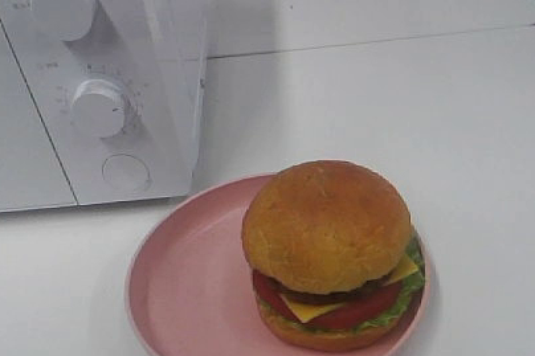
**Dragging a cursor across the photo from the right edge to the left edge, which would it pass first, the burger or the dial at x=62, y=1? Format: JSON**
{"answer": "the burger"}

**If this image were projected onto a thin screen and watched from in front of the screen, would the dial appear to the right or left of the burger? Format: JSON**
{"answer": "left"}

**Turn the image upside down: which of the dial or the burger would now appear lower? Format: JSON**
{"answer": "the dial"}

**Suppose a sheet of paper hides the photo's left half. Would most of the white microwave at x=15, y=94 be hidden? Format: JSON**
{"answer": "yes"}

